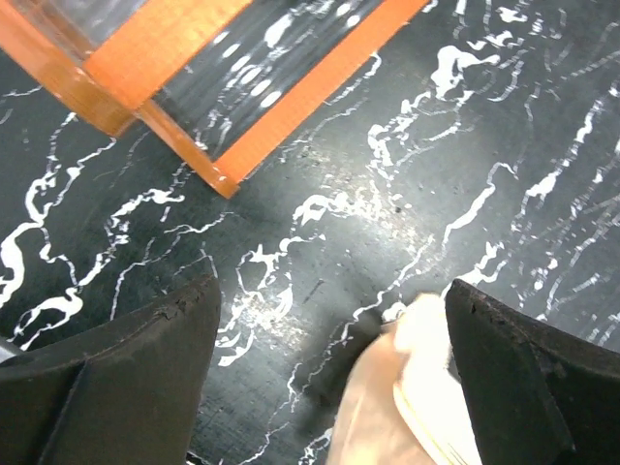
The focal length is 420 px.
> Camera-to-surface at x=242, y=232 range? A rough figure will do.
Around 31 cm.
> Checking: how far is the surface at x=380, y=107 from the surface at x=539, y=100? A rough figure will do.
Around 13 cm.
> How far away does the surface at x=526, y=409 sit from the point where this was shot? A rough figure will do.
Around 8 cm.
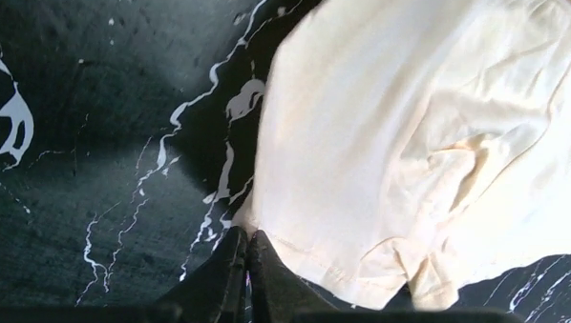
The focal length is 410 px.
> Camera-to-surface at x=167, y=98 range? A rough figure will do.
Around 16 cm.
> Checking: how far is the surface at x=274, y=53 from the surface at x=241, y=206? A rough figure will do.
Around 7 cm.
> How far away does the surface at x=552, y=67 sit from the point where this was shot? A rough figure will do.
Around 26 cm.
